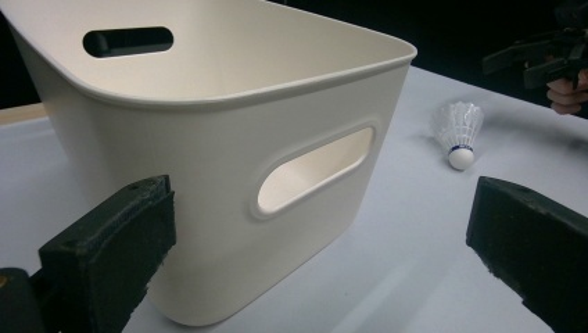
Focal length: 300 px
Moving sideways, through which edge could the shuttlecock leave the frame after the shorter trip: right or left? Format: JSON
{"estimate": "right"}
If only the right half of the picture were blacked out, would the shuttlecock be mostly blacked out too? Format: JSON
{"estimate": "yes"}
